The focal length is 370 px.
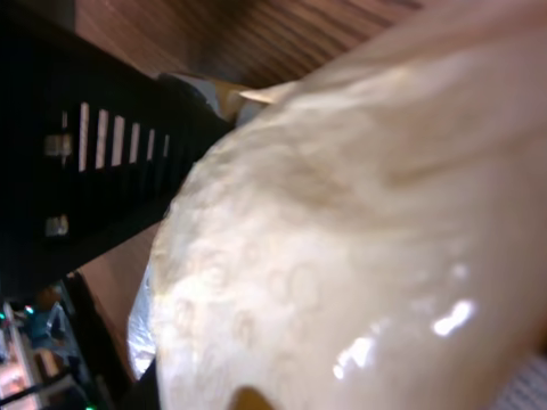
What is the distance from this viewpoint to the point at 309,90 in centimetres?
11.1

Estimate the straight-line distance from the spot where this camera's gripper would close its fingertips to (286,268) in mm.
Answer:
24

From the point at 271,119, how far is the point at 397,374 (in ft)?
0.25

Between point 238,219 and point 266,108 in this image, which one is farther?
point 266,108

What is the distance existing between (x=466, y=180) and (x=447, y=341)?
3.6 centimetres

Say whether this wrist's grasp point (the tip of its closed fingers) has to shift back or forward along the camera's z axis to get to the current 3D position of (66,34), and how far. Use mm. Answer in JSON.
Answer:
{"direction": "back", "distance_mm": 22}

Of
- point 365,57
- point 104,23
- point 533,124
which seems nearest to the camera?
point 533,124

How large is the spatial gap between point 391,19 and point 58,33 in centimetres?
8.0

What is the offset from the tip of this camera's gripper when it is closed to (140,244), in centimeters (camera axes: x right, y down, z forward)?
(-8.5, -0.7, 15.5)

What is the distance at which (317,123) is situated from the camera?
0.10 meters

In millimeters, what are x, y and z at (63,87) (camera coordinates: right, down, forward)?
(-44, -24, 73)

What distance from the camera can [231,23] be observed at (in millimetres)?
143

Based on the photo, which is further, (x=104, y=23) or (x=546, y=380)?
(x=104, y=23)

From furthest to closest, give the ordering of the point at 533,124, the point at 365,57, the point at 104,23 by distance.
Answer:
1. the point at 104,23
2. the point at 365,57
3. the point at 533,124

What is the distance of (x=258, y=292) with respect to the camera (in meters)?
0.09

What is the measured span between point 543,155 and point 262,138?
66mm

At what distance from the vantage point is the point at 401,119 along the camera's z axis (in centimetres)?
9.5

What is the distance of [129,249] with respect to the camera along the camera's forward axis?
266 millimetres

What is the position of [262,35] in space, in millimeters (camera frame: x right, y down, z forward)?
(-4, -61, 132)

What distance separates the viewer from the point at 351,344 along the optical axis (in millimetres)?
80

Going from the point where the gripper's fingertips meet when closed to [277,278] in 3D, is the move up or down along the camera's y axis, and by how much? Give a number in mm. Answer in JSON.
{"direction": "up", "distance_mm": 17}

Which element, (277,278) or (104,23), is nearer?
(277,278)

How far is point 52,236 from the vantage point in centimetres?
8.5

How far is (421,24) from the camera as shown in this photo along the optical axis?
0.09 metres

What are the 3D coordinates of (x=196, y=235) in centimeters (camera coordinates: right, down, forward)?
(-2.1, 0.8, 9.8)

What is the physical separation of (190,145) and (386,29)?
6.2 cm
